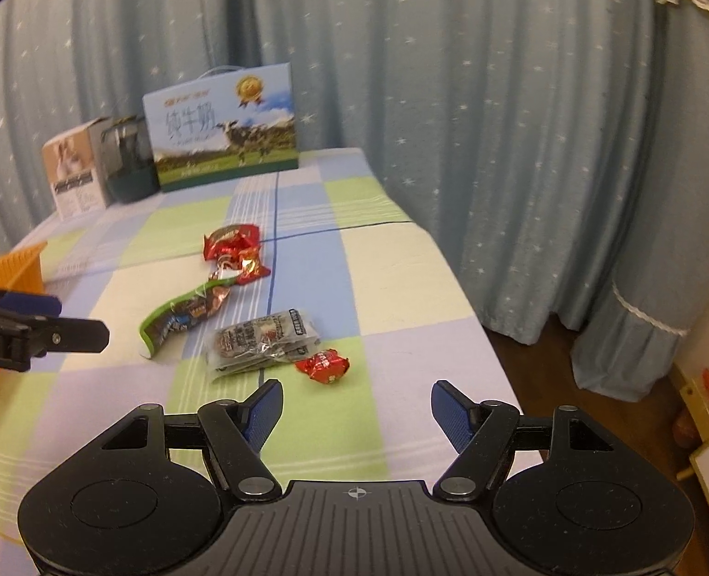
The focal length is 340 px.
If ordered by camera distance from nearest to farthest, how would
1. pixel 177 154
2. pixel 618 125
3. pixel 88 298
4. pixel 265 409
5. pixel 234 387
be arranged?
pixel 265 409 < pixel 234 387 < pixel 88 298 < pixel 177 154 < pixel 618 125

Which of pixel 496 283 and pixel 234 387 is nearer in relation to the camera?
pixel 234 387

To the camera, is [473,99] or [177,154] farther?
[473,99]

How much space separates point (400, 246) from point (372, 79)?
54.8cm

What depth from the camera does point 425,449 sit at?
7.29 inches

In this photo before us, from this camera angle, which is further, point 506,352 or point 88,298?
point 506,352

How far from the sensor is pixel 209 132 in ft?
1.753

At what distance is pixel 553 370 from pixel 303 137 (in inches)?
45.75

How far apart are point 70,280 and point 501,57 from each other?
1.044 meters

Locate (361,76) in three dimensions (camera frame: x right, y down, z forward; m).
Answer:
(0.015, -0.484, 0.681)

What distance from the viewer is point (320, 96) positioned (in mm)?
712

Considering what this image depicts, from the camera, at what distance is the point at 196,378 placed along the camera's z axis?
0.771ft

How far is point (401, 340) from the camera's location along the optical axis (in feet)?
0.853

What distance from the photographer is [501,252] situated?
3.575 ft

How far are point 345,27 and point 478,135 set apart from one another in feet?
1.546

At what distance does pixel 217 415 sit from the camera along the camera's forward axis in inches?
3.25

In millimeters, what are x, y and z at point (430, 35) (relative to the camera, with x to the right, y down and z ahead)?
(171, -585, 626)

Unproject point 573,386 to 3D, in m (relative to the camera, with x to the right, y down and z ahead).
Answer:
(0.820, 0.358, 1.064)

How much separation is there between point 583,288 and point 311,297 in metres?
1.226

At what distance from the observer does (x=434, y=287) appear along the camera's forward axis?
12.21 inches

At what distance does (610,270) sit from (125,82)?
64.72 inches

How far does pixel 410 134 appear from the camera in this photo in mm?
787

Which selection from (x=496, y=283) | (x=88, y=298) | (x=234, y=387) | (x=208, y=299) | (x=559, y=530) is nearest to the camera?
(x=559, y=530)
